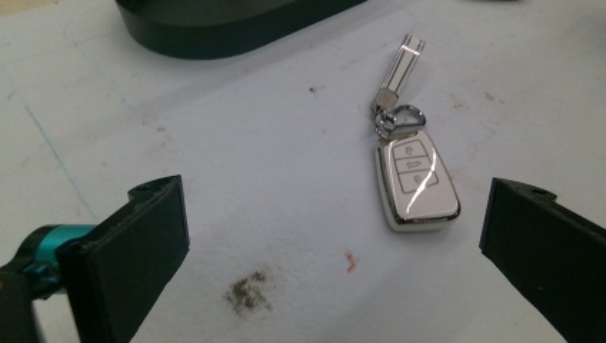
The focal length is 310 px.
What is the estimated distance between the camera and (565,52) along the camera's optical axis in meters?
0.303

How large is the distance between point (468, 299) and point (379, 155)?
3.75 inches

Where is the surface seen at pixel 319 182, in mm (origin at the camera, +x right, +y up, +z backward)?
(10, -7, -197)

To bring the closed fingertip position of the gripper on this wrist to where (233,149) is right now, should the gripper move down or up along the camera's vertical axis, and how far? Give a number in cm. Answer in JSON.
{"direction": "up", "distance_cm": 2.2}

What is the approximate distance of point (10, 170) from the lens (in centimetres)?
18.8

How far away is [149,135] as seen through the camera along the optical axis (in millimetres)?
211

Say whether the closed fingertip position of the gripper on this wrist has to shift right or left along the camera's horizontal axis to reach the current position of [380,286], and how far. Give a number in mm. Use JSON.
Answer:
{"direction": "right", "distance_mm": 31}

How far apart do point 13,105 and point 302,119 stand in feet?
0.675

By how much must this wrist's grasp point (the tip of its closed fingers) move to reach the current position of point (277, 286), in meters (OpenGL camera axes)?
(-0.023, -0.052, -0.046)

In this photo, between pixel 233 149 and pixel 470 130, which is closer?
pixel 233 149

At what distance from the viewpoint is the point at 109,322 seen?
58 millimetres

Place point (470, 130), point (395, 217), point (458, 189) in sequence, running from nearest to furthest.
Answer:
point (395, 217) < point (458, 189) < point (470, 130)

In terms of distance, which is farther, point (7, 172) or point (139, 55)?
point (139, 55)

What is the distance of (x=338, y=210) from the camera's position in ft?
0.612

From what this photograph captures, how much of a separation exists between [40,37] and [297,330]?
31.8cm

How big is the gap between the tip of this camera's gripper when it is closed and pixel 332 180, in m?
0.085

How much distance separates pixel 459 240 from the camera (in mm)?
180

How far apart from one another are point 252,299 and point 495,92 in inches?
9.94

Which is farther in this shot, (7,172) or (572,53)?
(572,53)

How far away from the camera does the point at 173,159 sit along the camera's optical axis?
7.90 inches

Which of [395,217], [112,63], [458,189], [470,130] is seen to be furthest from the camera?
[112,63]

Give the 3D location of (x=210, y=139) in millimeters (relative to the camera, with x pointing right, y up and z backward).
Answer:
(-63, 22, -212)

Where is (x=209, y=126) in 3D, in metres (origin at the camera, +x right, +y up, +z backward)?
(-0.066, 0.032, -0.219)

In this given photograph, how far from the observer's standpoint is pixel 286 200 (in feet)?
0.618

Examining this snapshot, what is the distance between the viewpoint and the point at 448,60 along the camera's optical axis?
11.14 inches

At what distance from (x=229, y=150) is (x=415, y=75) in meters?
0.173

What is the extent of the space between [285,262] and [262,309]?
26 mm
